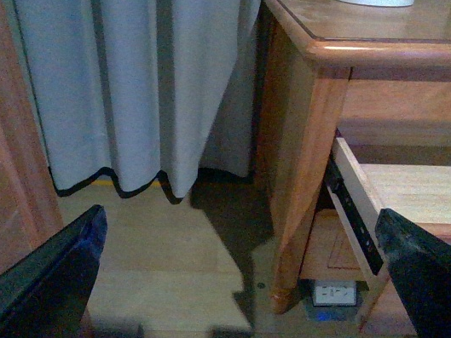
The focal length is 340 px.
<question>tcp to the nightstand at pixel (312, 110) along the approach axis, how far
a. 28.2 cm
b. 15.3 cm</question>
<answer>a.</answer>
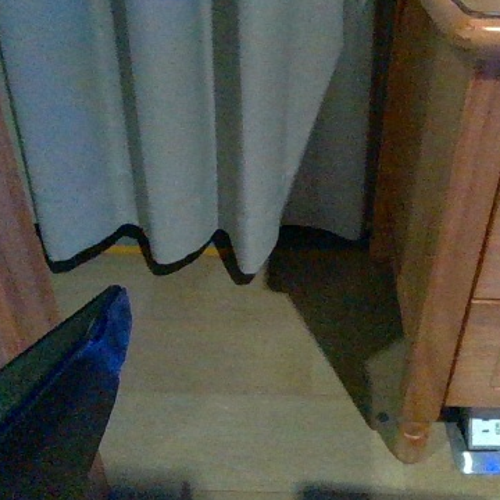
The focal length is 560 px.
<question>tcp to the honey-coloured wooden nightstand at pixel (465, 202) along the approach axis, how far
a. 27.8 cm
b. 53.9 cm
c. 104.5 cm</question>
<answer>a.</answer>
